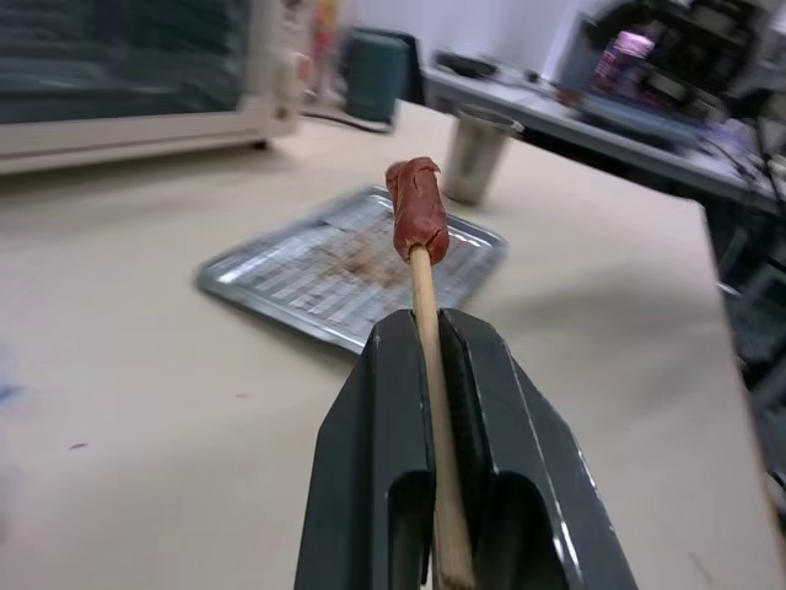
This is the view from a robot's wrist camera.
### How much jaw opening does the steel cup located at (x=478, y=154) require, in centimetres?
My estimate is 5.0 cm.

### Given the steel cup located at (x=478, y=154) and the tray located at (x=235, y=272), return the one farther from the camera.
Looks like the steel cup.

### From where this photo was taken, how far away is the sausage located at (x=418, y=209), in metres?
Roughly 0.143 m from the viewpoint.

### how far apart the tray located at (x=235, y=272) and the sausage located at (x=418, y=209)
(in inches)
Around 7.0 in, point to point.

